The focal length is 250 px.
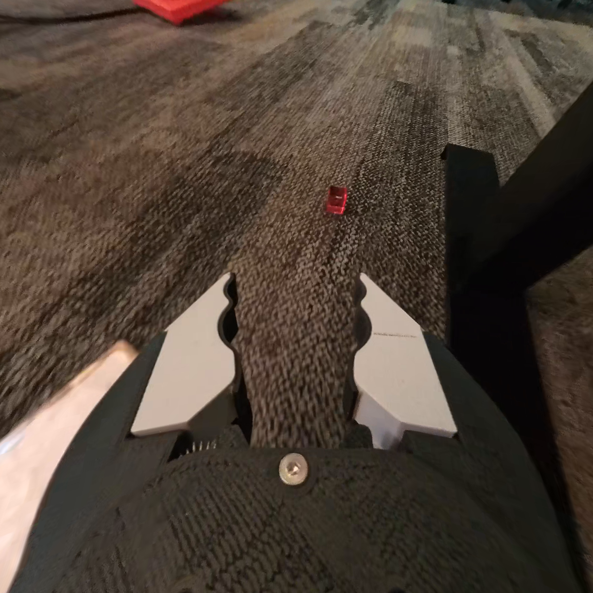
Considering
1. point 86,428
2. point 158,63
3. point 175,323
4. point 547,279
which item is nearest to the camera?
point 86,428

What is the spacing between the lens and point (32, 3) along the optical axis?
0.795m

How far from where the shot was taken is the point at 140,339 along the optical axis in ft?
0.761

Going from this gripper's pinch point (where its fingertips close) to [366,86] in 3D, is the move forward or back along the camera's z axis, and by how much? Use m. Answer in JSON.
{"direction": "forward", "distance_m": 0.469}

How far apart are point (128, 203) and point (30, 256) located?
11.9 cm

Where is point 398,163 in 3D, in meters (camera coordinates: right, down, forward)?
(0.179, -0.231, 0.434)

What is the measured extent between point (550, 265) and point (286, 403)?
250 mm

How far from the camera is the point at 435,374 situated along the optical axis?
75 millimetres

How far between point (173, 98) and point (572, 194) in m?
0.643

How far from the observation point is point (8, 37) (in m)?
0.616

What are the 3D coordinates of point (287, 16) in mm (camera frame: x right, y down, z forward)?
(-35, -1079, 959)

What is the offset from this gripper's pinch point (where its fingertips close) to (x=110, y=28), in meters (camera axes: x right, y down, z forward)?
(-0.535, -0.757, 0.561)

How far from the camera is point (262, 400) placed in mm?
211

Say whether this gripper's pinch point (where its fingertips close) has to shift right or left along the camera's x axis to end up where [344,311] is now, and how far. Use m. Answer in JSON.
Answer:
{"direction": "right", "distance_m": 0.052}

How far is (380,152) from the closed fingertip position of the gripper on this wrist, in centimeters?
41.3

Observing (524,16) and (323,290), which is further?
(524,16)

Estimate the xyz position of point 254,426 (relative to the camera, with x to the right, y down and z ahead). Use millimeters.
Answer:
(-34, 105, 200)

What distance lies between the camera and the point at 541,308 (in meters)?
0.286

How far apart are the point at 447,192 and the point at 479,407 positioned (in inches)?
15.68

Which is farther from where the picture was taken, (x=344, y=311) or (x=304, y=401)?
(x=344, y=311)

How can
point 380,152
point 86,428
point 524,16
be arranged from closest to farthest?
point 86,428
point 380,152
point 524,16

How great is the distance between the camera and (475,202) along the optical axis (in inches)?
13.55

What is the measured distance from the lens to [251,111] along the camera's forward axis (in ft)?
1.641

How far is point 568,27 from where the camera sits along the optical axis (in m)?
1.266

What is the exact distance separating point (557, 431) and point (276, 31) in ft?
3.991

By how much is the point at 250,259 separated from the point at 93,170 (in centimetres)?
28.9
